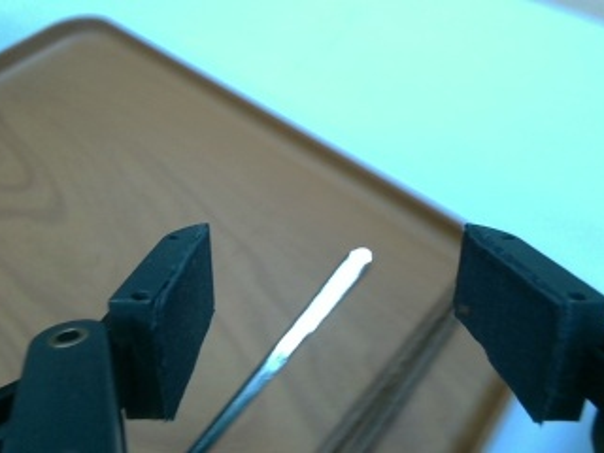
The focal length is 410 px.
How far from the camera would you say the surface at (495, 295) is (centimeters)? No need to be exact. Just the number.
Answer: 8
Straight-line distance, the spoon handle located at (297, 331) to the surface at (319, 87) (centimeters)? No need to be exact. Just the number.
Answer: 17
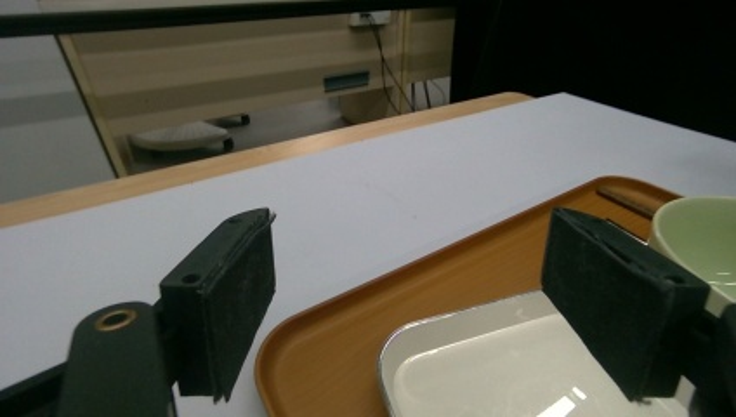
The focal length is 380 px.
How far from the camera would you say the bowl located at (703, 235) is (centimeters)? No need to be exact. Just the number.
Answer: 23
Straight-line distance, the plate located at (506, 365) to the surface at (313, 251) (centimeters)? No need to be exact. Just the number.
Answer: 16
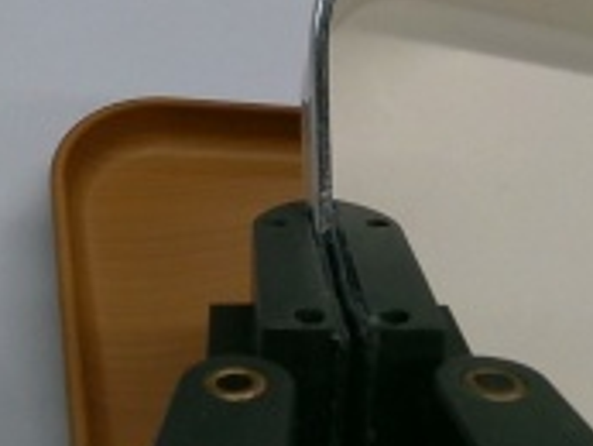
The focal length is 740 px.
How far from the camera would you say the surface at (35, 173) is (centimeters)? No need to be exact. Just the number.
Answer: 19
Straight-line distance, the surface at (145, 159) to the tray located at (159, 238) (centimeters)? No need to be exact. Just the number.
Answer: 3
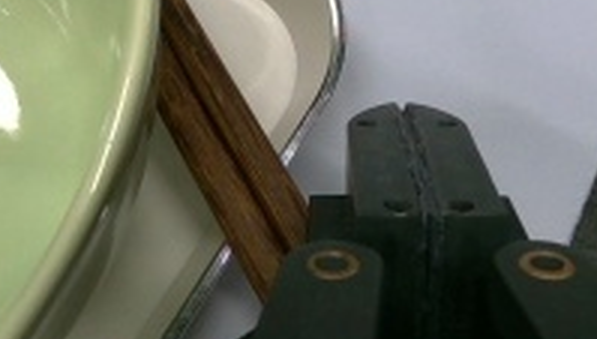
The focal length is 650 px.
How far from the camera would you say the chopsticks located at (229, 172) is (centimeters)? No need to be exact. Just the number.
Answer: 10
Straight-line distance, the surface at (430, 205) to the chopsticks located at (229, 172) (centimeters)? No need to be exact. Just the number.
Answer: 3
